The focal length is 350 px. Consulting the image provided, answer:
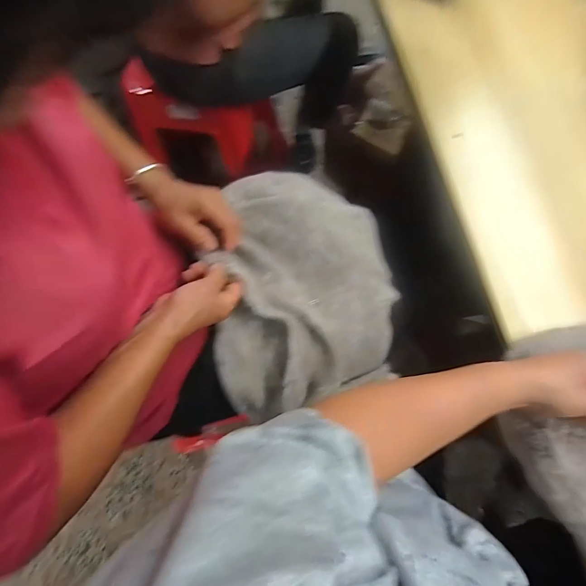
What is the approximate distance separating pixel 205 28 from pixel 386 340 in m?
0.650

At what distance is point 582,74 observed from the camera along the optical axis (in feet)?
1.740

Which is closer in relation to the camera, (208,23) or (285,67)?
(208,23)

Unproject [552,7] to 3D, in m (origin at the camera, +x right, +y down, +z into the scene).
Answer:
(0.436, -0.480, 0.592)

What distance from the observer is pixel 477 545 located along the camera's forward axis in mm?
322

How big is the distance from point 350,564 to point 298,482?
0.156ft

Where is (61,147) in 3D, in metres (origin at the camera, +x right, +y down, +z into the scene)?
(-0.211, -0.132, 0.320)

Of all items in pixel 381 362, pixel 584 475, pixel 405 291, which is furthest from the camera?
pixel 405 291

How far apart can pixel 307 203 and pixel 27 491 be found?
1.393 feet

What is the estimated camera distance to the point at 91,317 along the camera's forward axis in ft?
1.012

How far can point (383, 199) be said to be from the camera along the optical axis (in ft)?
3.315

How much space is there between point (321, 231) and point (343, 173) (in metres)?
0.679

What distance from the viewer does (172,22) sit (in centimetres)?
62.0

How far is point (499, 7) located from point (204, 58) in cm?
54.4

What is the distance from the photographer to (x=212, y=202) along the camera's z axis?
0.446 metres

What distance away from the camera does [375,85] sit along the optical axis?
3.508 feet

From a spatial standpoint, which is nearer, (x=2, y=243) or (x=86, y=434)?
(x=2, y=243)

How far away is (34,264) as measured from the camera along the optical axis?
0.871 ft

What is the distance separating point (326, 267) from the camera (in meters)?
0.503

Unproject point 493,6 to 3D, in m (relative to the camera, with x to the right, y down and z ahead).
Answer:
(0.347, -0.496, 0.609)

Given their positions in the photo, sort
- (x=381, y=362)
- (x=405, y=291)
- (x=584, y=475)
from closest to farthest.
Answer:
1. (x=584, y=475)
2. (x=381, y=362)
3. (x=405, y=291)

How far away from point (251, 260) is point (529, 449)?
0.388 m

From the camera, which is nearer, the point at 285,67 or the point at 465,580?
the point at 465,580
